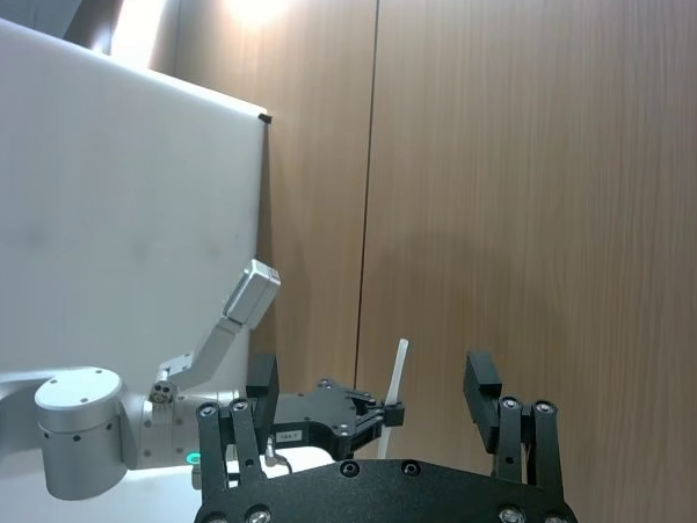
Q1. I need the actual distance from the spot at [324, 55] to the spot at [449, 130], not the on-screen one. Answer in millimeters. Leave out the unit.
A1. 381

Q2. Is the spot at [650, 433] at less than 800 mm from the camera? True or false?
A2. True

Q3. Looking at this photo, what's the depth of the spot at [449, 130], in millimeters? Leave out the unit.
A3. 666

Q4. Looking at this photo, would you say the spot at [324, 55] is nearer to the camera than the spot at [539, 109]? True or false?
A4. False

